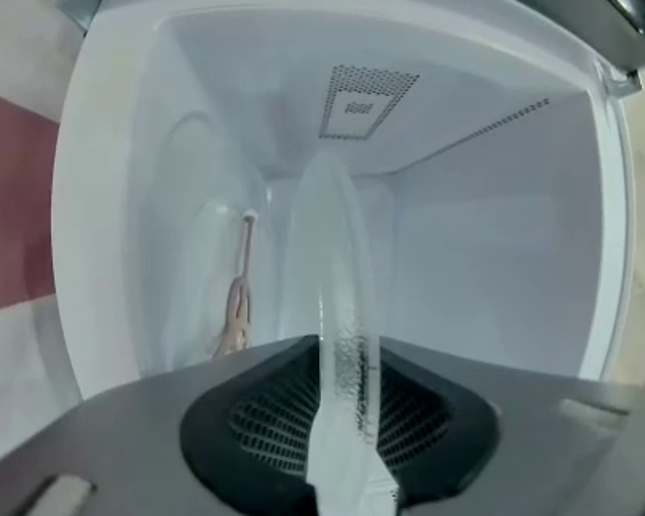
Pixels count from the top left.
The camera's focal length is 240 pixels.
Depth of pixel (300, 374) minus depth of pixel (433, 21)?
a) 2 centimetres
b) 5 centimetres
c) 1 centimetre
b
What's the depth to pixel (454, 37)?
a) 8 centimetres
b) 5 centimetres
b
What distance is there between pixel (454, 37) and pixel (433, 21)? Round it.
1 centimetre
